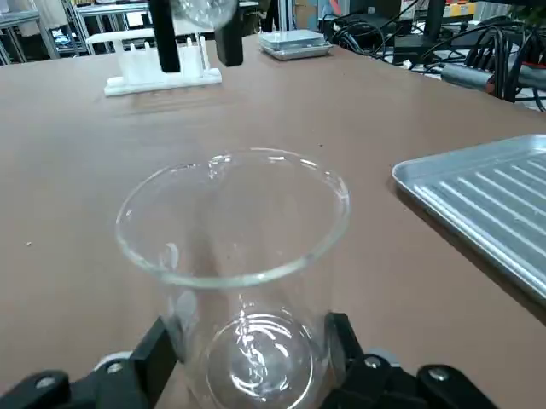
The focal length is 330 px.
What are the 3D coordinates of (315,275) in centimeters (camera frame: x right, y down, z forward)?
(2.6, 4.4, 20.9)

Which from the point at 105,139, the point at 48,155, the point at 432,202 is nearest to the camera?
the point at 432,202

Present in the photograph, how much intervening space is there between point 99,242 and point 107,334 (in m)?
0.093

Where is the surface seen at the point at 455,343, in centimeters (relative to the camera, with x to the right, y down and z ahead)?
(9.4, 7.1, 16.9)

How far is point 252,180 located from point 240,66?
671 mm

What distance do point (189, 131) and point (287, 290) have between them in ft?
1.036

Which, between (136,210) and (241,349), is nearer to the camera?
(136,210)

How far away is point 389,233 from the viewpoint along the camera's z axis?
0.801 feet

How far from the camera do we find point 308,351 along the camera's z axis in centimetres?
16.5

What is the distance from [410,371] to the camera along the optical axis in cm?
15.9

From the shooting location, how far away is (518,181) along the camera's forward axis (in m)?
0.288

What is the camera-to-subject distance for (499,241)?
0.228 m

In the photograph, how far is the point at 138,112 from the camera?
52.9 centimetres

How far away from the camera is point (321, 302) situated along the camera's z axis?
0.192 meters

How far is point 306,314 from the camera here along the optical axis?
18.2 centimetres

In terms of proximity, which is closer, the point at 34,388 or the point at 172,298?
the point at 34,388

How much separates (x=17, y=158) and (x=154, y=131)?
0.548 ft

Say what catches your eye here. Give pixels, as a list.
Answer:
- beaker [235, 256]
